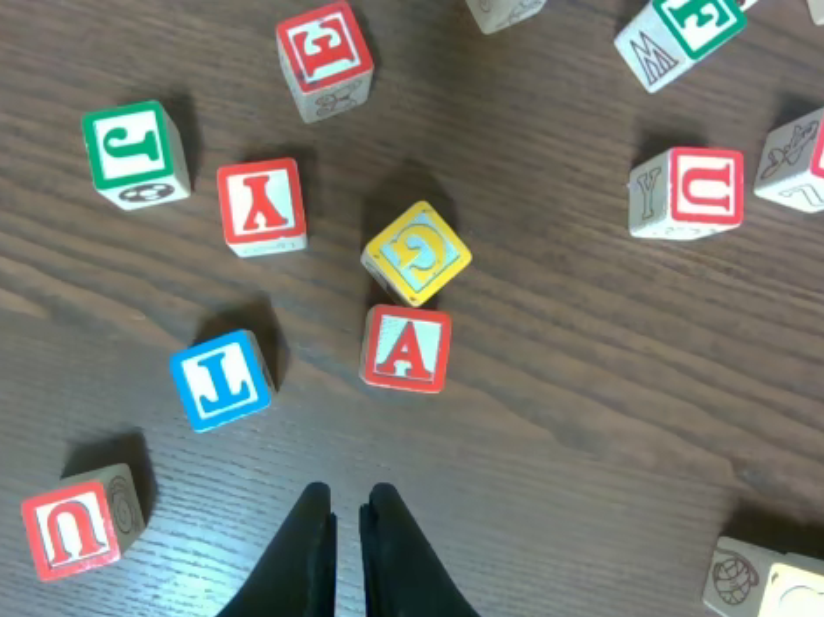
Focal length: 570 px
[request] Sweeping the blue-faced cube at (219, 369) farther from the yellow cube at (417, 254): fingers go on which side of the blue-faced cube at (219, 369), right or left, in the camera view?
[reply] Right.
[request] After rotating the photo 90 degrees clockwise, is the yellow cube at (417, 254) higher or lower than the blue-faced cube at (219, 369)?
[reply] Lower.
